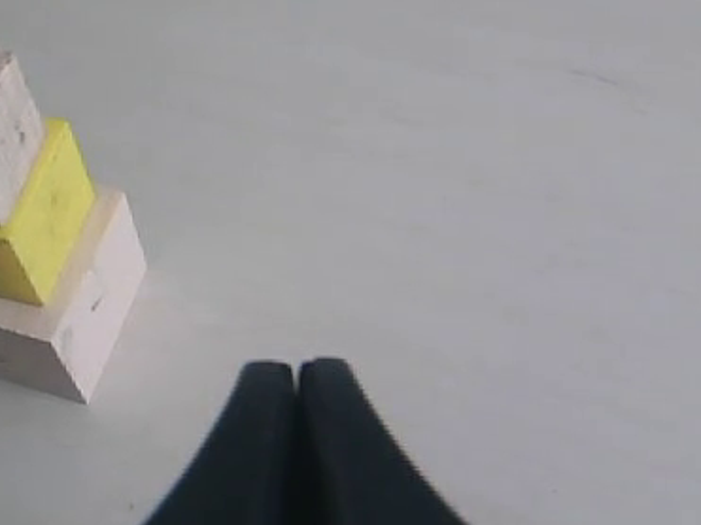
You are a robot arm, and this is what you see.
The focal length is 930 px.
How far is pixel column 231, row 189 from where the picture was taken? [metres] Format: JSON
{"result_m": 0.534}
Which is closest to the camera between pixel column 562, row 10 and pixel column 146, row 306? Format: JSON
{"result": "pixel column 146, row 306"}
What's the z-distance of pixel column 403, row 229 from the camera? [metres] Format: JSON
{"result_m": 0.524}
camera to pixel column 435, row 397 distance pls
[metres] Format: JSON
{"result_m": 0.478}
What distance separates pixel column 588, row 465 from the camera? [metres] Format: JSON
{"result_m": 0.464}
